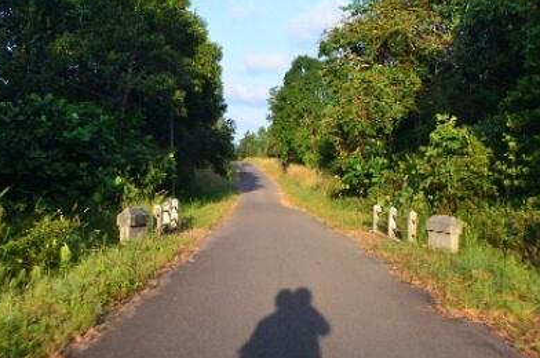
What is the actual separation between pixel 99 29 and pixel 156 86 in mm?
2985

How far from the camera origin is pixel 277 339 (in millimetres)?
6157

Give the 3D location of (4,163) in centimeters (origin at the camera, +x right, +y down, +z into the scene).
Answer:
(-452, -28, 1150)

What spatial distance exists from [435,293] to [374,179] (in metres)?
17.8

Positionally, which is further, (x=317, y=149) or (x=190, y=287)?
(x=317, y=149)

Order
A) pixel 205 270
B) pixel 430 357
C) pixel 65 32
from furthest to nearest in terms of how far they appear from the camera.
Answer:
pixel 65 32, pixel 205 270, pixel 430 357

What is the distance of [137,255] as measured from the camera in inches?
432

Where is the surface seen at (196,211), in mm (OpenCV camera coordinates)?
(-2822, 1239, 25441)

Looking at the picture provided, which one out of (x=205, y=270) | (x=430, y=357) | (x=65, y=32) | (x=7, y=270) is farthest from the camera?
(x=65, y=32)

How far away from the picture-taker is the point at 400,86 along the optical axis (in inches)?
1021

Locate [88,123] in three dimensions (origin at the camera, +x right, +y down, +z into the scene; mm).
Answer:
(-3561, -1109, 13117)

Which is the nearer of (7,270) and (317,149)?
(7,270)

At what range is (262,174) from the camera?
3057 inches

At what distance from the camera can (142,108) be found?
2900 centimetres

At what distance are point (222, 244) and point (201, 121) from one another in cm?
2263

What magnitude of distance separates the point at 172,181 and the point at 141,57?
22.2 ft

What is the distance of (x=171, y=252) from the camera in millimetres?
12229

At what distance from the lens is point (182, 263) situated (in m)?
11.5

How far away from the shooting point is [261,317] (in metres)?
7.07

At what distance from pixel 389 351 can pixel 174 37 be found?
24429 millimetres

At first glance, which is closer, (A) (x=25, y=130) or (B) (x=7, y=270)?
(B) (x=7, y=270)

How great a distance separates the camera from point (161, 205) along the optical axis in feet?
54.4

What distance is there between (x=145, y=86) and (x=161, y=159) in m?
3.14
